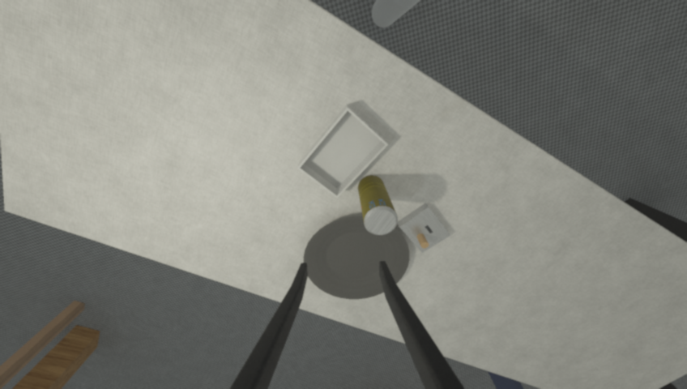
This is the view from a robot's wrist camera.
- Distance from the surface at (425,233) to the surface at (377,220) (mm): 202 millimeters
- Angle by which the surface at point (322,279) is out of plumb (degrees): 69°
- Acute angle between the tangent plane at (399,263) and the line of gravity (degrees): 69°
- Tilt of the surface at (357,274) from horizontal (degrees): 0°
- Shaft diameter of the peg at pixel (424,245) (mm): 16 millimeters
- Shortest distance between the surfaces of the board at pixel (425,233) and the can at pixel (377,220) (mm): 79 millimeters
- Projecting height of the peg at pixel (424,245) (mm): 31 millimeters
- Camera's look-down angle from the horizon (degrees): 64°
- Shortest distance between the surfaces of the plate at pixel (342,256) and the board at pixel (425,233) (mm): 6 millimeters
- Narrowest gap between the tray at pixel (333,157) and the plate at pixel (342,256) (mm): 55 millimeters
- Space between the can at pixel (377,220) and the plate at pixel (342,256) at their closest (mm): 32 millimeters
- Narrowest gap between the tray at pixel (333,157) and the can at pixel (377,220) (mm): 20 millimeters
